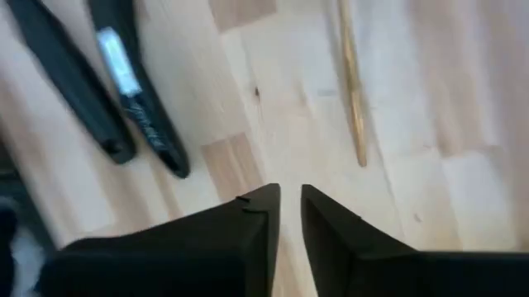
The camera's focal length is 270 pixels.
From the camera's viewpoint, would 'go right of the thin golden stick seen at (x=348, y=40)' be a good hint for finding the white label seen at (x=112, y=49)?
no
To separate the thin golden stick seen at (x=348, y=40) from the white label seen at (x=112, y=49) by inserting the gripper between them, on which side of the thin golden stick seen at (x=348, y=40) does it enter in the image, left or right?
left
